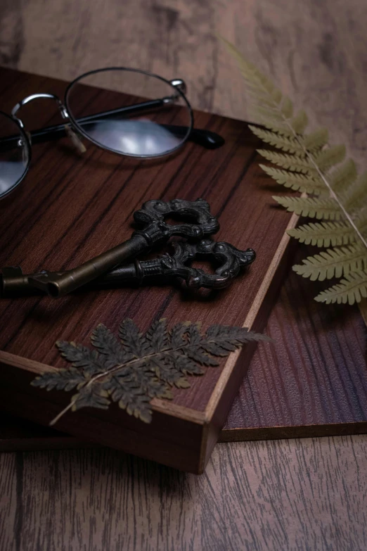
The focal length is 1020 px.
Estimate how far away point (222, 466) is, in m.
0.319
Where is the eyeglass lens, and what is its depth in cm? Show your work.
Location: (129, 112)
Edges: (67, 95), (190, 129)
Size in pixels = sqrt((190 - 67)^2 + (129 - 95)^2) = 128 px
Actual size ≈ 4.8 cm
Depth = focal length * actual size / size in pixels = 1020 * 4.8 / 128 = 38.2 cm
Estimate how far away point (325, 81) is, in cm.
47.4
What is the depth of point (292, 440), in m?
0.325
